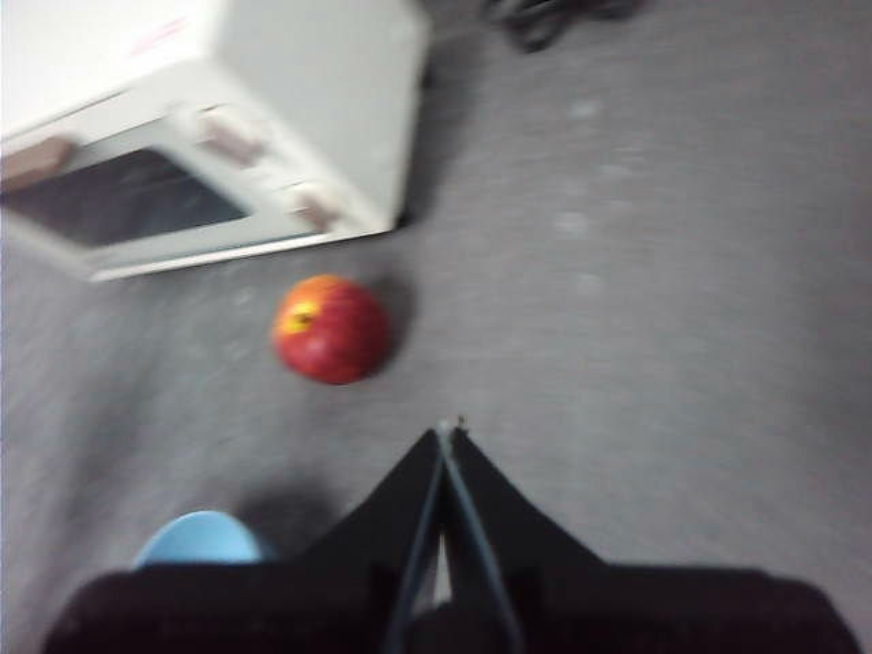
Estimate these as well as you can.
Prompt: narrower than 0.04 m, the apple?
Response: nope

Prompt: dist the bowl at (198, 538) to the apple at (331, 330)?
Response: 0.166 m

